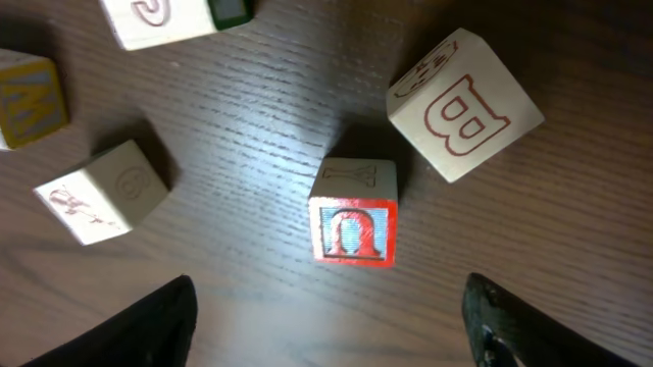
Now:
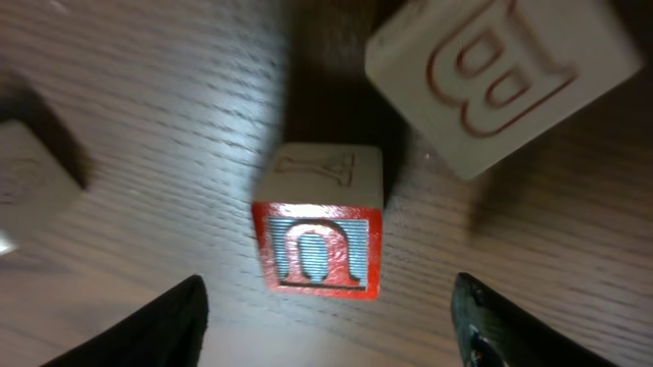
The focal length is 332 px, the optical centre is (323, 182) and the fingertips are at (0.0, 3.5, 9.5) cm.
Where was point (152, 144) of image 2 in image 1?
[227, 157]
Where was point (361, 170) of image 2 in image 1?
[382, 177]
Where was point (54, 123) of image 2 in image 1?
[157, 142]
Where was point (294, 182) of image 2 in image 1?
[336, 185]
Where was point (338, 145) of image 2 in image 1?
[365, 159]
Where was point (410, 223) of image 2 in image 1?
[416, 217]
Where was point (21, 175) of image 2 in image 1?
[135, 179]
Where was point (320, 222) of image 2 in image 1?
[355, 210]
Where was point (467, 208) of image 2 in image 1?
[456, 204]
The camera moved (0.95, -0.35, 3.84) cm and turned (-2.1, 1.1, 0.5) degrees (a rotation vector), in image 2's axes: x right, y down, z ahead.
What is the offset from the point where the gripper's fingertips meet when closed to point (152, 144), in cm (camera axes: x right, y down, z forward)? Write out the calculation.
Same point in image 1: (227, 157)
Lens distortion: small
Without the rotation = (227, 157) rotated by (2.1, -1.1, -0.5) degrees = (219, 145)
Disparity in x = 219 - 152 = 67 px
Pixels from centre = 219 - 323 = -104 px
Depth = (focal length * move right - pixels from centre * move ahead) / disparity = (332 * 0.95 - (-104) * 3.84) / 67 = (315.4 - (-399.36)) / 67 = 714.76 / 67 = 10.7 cm
Right of the camera = (x - centre x) * depth / focal length = (152 - 323) * 10.7 / 332 = -5.5 cm
Down from the camera = (y - centre y) * depth / focal length = (144 - 182) * 10.7 / 332 = -1.2 cm
Offset = (right, down, depth) - fingertips = (-5.5, -1.2, 10.7) - (0.0, 3.5, 9.5) = (-5.5, -4.7, 1.2) cm
Between the fingers? no
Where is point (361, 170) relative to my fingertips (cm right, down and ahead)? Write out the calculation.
Same point in image 1: (382, 177)
Lens distortion: small
Without the rotation = (382, 177) rotated by (2.1, -1.1, -0.5) degrees = (375, 164)
Disparity in x = 375 - 361 = 14 px
Pixels from centre = 375 - 323 = 52 px
Depth = (focal length * move right - pixels from centre * move ahead) / disparity = (332 * 0.95 - 52 * 3.84) / 14 = (315.4 - 199.68) / 14 = 115.72 / 14 = 8.3 cm
Right of the camera = (x - centre x) * depth / focal length = (361 - 323) * 8.3 / 332 = 1.0 cm
Down from the camera = (y - centre y) * depth / focal length = (170 - 182) * 8.3 / 332 = -0.3 cm
Offset = (right, down, depth) - fingertips = (1.0, -0.3, 8.3) - (0.0, 3.5, 9.5) = (1.0, -3.8, -1.2) cm
Between the fingers? no
